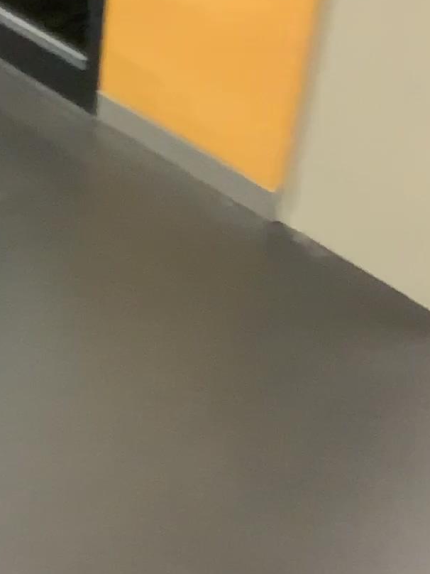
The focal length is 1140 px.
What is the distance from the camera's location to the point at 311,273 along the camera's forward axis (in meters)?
2.44

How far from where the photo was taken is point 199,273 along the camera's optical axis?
2.38 metres

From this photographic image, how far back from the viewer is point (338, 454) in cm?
200

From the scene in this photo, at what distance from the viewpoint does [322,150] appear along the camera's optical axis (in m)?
2.46

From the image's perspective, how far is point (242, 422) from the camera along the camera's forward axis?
203 cm

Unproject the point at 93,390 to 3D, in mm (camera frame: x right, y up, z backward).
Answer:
(-218, -185, -2042)

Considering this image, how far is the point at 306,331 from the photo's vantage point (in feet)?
7.44

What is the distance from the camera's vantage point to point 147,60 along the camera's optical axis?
2733 millimetres

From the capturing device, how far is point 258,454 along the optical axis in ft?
6.47

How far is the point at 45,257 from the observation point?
236 centimetres
